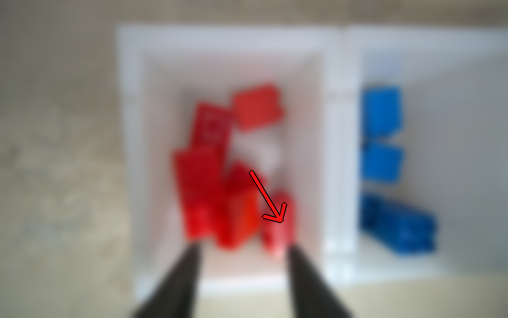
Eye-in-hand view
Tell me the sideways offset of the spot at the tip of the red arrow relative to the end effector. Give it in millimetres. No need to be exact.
31 mm to the right.
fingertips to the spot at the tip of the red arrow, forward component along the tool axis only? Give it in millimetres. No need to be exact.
49 mm.
